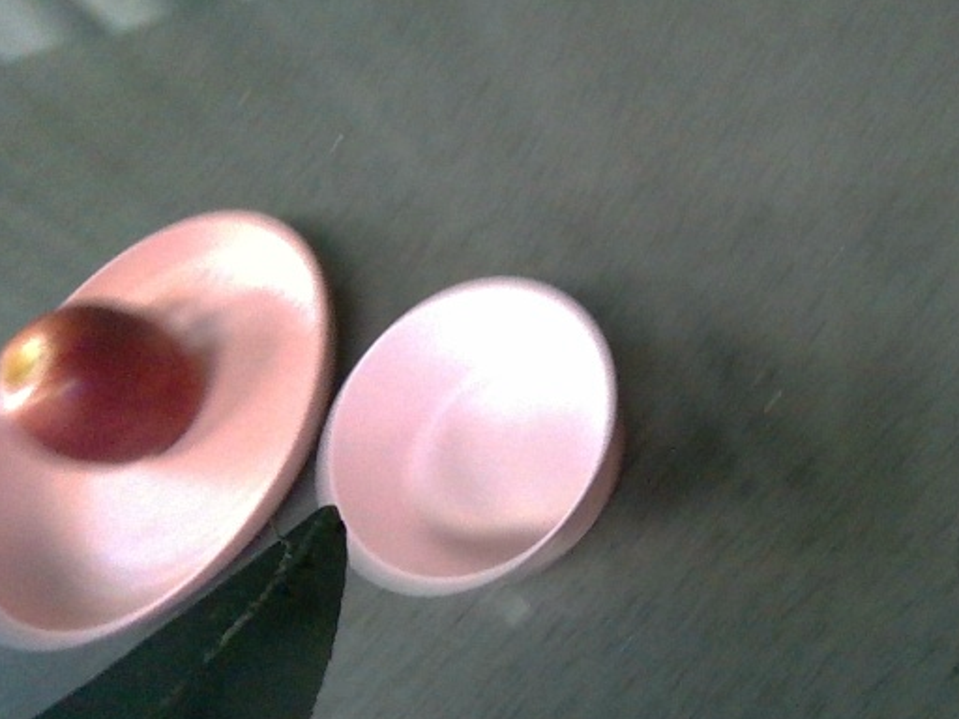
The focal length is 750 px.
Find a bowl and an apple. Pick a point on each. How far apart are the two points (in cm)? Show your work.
Bowl: pixel (469, 463), depth ≈ 32.6 cm
Apple: pixel (94, 379), depth ≈ 35.6 cm
Offset in the image plane ≈ 18.9 cm
Depth offset = 35.6 - 32.6 = 3.0 cm
Straight-line distance = √(offset in the image plane² + depth offset²) = √(18.9² + 3.0²) = 19.1 cm
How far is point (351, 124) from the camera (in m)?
0.49
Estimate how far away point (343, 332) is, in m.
0.40
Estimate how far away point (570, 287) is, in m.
0.36
